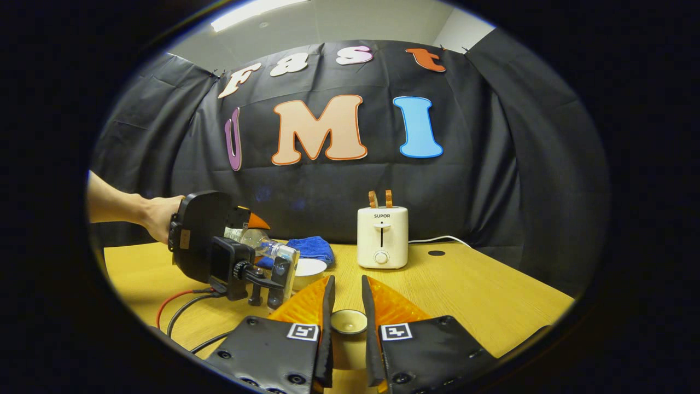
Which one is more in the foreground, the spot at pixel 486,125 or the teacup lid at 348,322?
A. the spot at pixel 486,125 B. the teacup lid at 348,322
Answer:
B
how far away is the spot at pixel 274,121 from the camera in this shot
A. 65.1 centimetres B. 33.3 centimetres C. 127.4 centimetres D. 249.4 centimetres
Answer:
A
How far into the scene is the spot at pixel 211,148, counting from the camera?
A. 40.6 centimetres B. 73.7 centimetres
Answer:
B
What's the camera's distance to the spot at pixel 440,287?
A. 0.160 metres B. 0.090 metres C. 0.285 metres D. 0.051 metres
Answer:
C
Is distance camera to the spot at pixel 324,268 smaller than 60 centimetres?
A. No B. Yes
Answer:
B
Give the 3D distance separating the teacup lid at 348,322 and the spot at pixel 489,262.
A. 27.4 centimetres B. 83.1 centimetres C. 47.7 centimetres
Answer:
C
